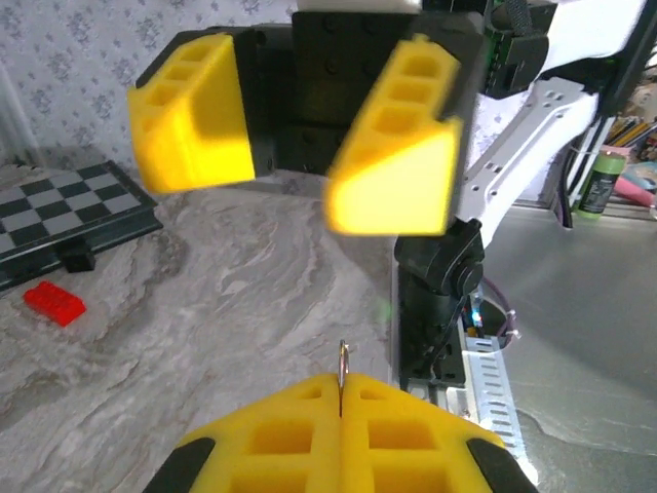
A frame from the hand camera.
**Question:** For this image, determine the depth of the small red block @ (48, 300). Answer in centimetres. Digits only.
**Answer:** 46.2

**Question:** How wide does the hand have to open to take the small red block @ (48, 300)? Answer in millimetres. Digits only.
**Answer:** 32

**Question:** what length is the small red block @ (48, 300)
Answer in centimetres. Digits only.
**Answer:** 6.6

